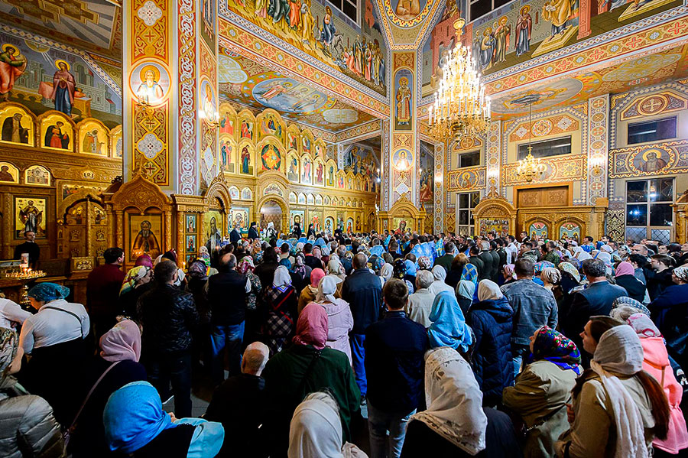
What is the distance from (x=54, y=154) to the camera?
9531mm

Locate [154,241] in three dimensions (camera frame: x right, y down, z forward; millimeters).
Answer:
(-4144, 267, 6168)

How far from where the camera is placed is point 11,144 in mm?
8711

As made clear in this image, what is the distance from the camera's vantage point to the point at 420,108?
1444 cm

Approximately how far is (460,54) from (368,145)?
42.1 feet

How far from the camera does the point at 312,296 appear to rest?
326 cm

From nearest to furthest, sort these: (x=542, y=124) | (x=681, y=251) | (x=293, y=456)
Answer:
(x=293, y=456) → (x=681, y=251) → (x=542, y=124)

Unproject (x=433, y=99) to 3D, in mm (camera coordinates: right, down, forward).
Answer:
(4439, -6440, 14094)

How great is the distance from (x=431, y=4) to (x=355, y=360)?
1675 cm

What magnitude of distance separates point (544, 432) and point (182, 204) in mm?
6679

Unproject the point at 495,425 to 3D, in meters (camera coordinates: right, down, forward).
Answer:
(0.71, 0.93, 1.33)

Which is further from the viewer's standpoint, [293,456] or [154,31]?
[154,31]

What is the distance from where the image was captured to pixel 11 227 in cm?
884

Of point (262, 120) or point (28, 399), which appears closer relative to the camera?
point (28, 399)

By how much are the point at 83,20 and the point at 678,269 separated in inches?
571

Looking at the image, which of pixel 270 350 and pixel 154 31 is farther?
pixel 154 31

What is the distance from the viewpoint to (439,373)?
4.15ft

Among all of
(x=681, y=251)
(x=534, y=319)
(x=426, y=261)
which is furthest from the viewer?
(x=681, y=251)

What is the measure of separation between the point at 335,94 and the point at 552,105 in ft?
34.9

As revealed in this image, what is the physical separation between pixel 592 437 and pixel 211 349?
11.9 feet

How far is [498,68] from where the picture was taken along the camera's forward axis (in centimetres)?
1253

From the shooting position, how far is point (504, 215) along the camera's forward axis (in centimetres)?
1520

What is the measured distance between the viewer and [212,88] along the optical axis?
746 centimetres
